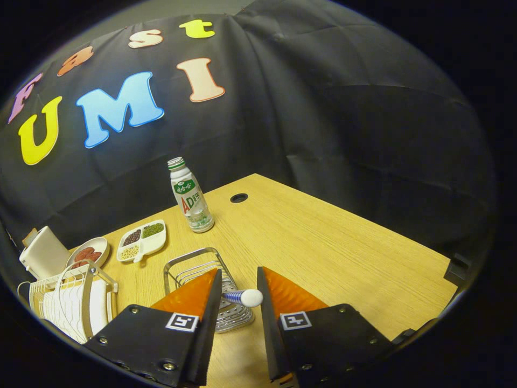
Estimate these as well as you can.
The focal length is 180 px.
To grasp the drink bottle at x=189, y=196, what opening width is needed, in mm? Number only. 57
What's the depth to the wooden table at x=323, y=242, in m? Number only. 0.264
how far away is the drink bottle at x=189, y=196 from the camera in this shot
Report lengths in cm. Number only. 35.1
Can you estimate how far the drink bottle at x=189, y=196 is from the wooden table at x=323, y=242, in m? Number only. 0.272
